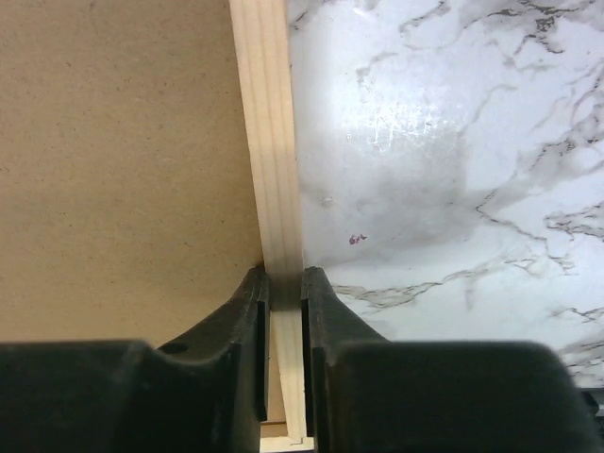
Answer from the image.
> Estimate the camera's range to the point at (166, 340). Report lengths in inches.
6.9in, roughly.
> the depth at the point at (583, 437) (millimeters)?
29mm from the camera.
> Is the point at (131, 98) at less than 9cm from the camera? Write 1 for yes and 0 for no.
0
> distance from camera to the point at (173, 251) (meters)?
Estimated at 0.149m.
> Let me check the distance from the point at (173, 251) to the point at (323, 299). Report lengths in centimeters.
Looks like 7.3cm.
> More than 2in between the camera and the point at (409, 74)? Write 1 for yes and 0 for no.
1
